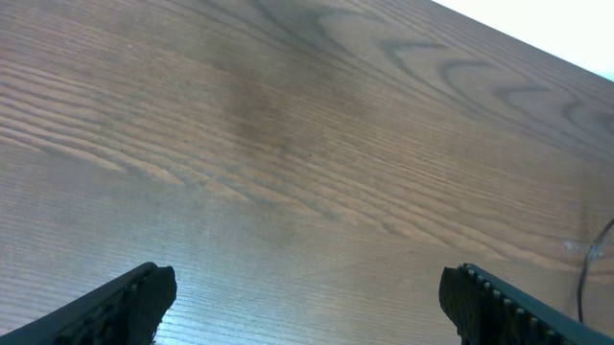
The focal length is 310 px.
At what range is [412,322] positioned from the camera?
39.1 cm

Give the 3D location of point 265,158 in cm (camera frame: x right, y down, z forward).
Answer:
(-5.2, -1.6, 36.6)

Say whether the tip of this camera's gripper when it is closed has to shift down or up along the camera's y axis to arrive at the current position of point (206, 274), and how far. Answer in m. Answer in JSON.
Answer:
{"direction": "down", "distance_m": 0.076}

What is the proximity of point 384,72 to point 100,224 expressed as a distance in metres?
0.382

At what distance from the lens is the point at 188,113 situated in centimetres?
34.9

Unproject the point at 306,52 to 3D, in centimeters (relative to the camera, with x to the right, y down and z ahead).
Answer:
(-0.4, -15.3, 39.6)

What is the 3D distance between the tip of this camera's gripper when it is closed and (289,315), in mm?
288

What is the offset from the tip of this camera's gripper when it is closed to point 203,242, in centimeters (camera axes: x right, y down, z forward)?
(-11.3, 4.2, 24.1)

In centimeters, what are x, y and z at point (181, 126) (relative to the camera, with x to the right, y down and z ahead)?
(-14.2, -5.1, 34.5)

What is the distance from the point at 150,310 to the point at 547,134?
0.596m

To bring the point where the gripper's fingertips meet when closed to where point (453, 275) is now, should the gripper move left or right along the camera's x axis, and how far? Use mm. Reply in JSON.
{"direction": "right", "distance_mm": 42}

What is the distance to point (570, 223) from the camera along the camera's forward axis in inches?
18.97

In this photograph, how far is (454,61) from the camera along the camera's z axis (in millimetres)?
458

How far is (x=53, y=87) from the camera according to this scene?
31.6 centimetres

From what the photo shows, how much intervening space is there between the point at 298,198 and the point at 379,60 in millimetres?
219

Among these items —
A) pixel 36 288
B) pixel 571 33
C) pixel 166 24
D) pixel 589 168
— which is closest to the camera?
pixel 36 288

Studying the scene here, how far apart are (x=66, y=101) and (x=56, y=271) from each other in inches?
6.73

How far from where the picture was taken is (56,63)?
0.319 meters

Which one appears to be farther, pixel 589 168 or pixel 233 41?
pixel 589 168

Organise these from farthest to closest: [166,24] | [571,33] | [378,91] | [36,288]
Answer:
1. [571,33]
2. [378,91]
3. [166,24]
4. [36,288]

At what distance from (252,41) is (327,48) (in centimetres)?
9.6

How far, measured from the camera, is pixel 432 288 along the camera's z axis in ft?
1.324

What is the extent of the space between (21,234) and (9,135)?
3.82 inches

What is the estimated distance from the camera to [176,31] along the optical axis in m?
0.356

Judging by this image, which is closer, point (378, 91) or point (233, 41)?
point (233, 41)

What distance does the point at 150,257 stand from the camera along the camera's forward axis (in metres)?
0.321

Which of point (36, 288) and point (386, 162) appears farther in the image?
point (386, 162)
